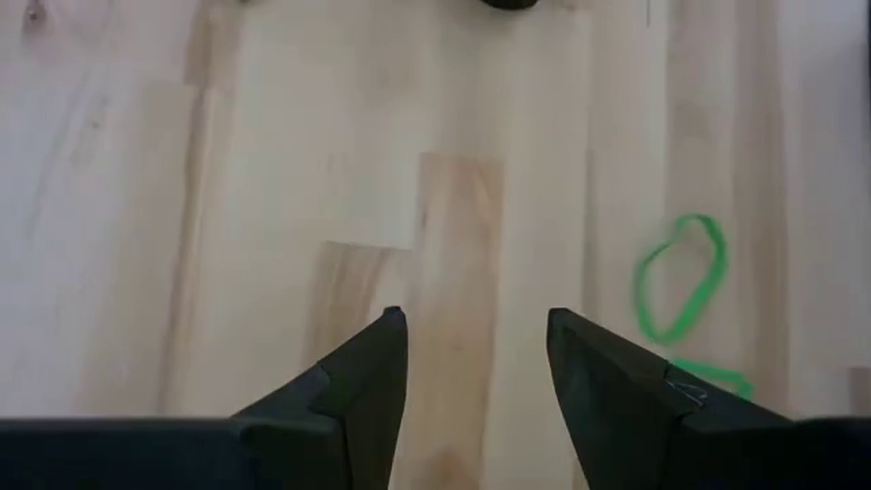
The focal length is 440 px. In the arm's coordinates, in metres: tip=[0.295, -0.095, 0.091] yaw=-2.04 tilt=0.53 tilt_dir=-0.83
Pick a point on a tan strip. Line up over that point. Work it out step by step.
Tan strip: pixel (452, 315)
Where the gripper would land: (419, 320)
Offset right in the picture: about 0.015 m
Offset up in the picture: about 0.002 m
Picture right, in the arm's axes = (cos(yaw), sin(yaw)) = (cos(-2.04), sin(-2.04)) = (-0.452, -0.892)
Picture up, in the arm's axes = (-sin(yaw), cos(yaw)) = (0.892, -0.452)
Move = offset right * picture right + offset up * picture up = 0.015 * (-0.452, -0.892) + 0.002 * (0.892, -0.452) = (-0.005, -0.014) m
Goal = tip + move = (0.295, -0.095) + (-0.005, -0.014) = (0.290, -0.109) m
Distance to move = sqrt((-0.005)^2 + (-0.014)^2) = 0.015 m
Already lined up (within 0.02 m)? 0.015 < 0.02, so yes
